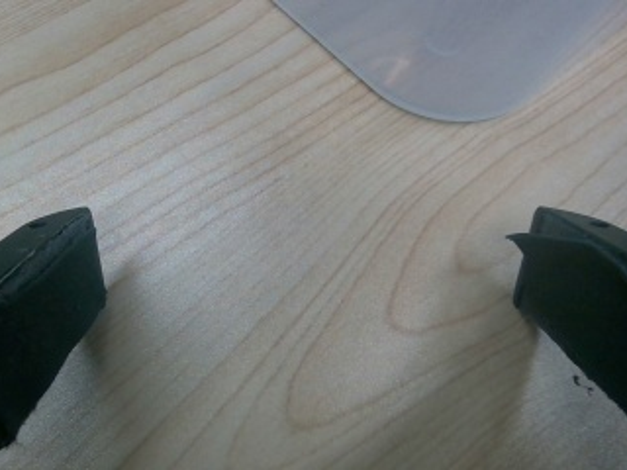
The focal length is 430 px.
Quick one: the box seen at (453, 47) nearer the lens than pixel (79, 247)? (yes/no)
No
